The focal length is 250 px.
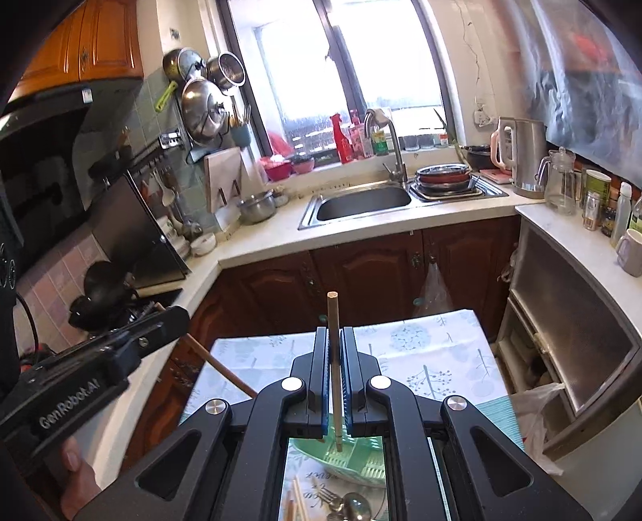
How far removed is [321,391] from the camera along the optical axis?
0.252 ft

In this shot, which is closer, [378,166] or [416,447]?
[416,447]

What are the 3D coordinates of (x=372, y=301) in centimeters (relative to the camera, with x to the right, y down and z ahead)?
(18.0, 10.8, 102.8)

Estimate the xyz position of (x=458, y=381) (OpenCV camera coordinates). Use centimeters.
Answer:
(29.7, 24.4, 47.5)

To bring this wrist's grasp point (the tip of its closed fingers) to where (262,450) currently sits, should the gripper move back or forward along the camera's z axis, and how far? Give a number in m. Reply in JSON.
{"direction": "back", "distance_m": 0.080}

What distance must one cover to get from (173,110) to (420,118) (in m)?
1.536

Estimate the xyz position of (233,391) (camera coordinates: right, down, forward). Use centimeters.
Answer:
(-27.4, 32.9, 60.7)

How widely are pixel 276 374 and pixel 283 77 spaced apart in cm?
178.1

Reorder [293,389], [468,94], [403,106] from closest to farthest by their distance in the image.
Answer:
[293,389]
[468,94]
[403,106]

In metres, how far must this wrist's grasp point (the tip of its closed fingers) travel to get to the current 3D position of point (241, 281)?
1.021

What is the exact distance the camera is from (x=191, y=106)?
3.249 feet

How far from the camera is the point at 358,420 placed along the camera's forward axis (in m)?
0.066

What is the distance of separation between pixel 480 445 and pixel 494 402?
542mm

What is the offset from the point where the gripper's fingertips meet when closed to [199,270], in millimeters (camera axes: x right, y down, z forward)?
(-591, -61, 875)

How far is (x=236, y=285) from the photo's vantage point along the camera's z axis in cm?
107.9

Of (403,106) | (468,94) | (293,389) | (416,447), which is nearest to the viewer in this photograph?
(416,447)

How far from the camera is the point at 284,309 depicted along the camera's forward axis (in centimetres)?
111.0

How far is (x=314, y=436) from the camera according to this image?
0.067m

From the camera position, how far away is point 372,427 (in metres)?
0.065

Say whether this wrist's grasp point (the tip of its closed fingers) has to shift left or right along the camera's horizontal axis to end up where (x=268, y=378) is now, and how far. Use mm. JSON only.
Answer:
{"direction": "left", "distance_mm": 170}

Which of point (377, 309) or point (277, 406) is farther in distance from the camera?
point (377, 309)

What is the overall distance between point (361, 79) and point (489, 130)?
83.6 cm

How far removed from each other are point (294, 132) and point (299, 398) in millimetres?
1756

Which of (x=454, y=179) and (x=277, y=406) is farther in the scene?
(x=454, y=179)

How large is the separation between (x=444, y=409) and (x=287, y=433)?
5.0 centimetres

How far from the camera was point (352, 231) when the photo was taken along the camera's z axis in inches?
36.40

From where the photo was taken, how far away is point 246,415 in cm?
6.5
